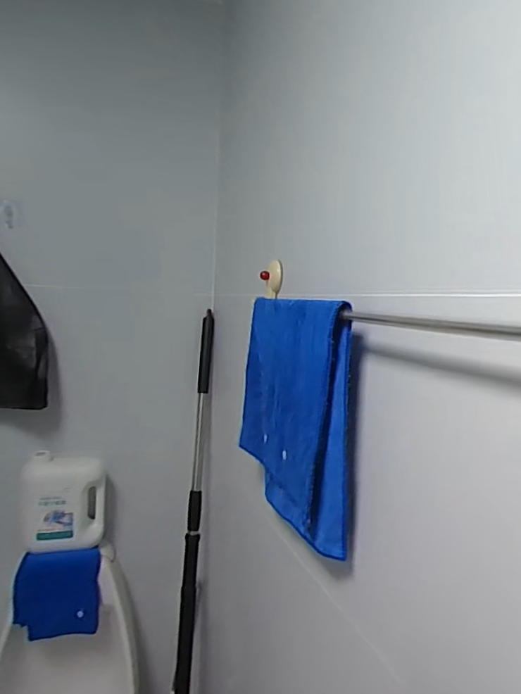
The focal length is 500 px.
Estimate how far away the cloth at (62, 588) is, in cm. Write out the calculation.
Opposite edges: (56, 552), (56, 637)
True size ≈ 16.5 cm
Size in pixels = 637 - 552 = 85 px
Depth = focal length · true size / size in pixels = 500 · 16.5 / 85 = 97.1 cm
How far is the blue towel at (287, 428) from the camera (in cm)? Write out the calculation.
Opposite edges: (320, 300), (320, 555)
True size ≈ 33.6 cm
Size in pixels = 555 - 300 = 255 px
Depth = focal length · true size / size in pixels = 500 · 33.6 / 255 = 65.9 cm
